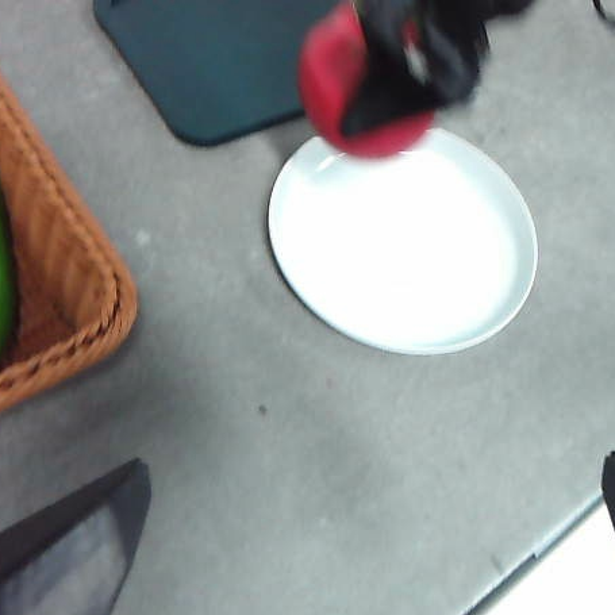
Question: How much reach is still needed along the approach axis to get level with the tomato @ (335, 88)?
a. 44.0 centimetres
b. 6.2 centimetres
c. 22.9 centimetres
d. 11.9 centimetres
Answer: c.

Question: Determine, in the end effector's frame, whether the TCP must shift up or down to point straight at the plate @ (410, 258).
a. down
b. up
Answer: a.

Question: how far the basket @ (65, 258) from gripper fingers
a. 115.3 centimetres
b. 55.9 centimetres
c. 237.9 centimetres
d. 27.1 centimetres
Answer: d.

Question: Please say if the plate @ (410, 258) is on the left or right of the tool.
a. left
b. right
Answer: b.

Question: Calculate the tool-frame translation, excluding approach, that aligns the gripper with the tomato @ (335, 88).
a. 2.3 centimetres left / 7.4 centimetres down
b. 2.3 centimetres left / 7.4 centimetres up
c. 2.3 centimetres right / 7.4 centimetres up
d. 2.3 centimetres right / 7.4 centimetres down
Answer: b.

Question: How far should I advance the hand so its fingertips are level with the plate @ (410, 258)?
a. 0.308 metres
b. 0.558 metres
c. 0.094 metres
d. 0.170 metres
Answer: a.

